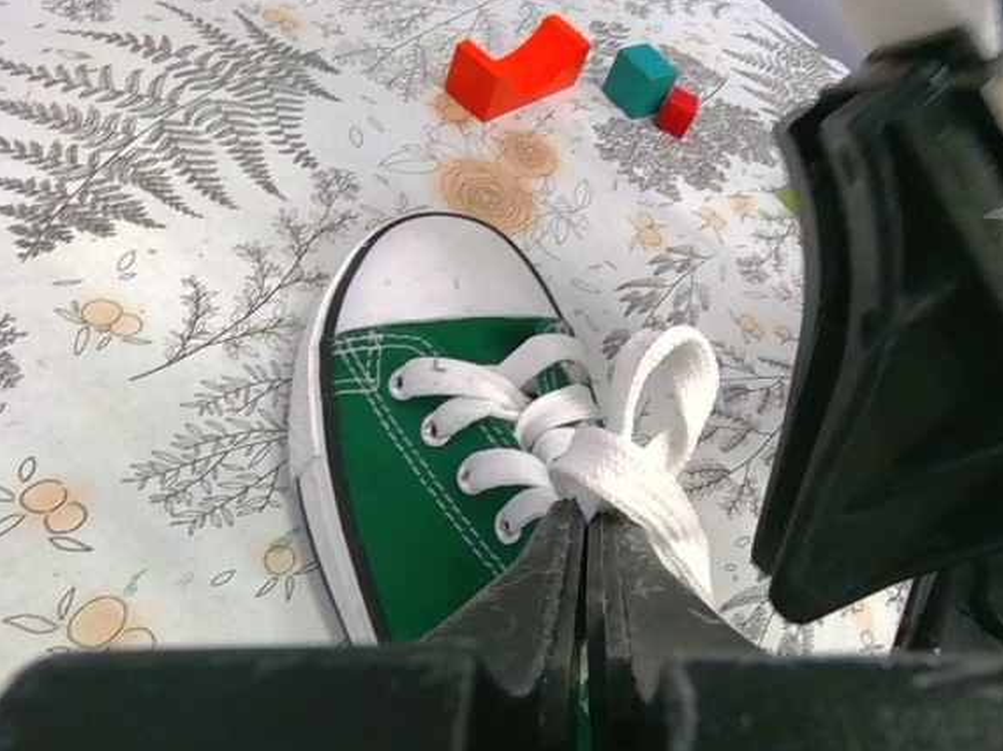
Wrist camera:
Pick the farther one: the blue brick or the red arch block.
the blue brick

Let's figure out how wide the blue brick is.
3.3cm

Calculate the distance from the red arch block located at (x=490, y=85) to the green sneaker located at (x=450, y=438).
20.8cm

